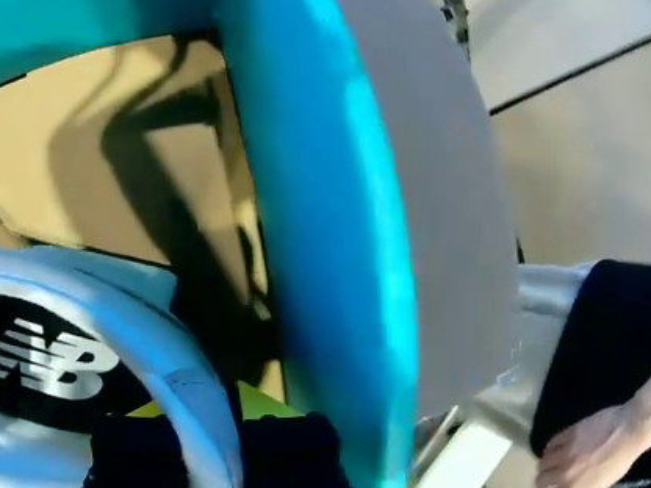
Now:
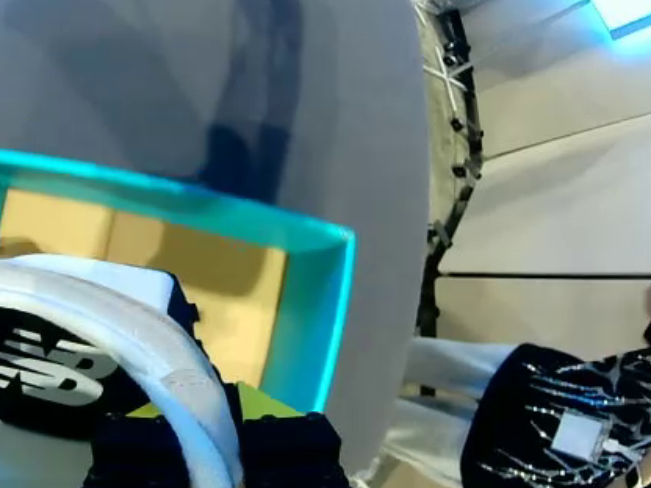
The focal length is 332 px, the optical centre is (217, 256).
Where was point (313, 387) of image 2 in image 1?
[330, 121]
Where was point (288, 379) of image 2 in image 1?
[289, 193]
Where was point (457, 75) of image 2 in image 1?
out of view
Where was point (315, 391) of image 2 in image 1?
[339, 124]
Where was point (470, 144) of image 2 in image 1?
out of view
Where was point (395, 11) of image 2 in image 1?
out of view
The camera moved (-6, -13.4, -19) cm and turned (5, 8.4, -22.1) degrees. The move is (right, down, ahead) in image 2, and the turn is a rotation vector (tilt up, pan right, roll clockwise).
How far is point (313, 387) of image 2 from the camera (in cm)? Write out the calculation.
Same point in image 1: (330, 121)
Lens distortion: too large to triangulate
Depth ≈ 27.3 cm
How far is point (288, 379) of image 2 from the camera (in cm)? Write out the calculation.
Same point in image 1: (289, 193)
Lens distortion: too large to triangulate
Depth ≈ 32.6 cm
